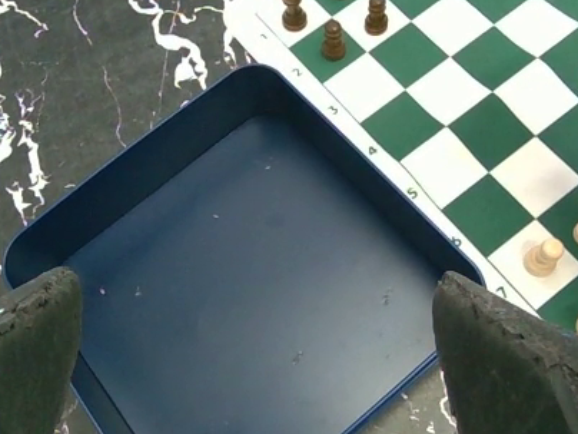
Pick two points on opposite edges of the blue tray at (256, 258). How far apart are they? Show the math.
Real size ≈ 19.1 cm
Opposite edges: (108, 163), (350, 432)
Size in the image = √((350 - 108)² + (432 - 163)²) = 362 px
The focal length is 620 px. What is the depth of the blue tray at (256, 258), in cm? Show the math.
Depth = focal length · real size / size in the image = 620 · 19.1 / 362 = 32.7 cm
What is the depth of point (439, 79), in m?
0.385
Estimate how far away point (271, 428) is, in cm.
32.4
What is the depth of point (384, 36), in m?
0.403
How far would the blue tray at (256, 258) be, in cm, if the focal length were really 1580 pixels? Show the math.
Depth = focal length · real size / size in the image = 1580 · 19.1 / 362 = 83.4 cm
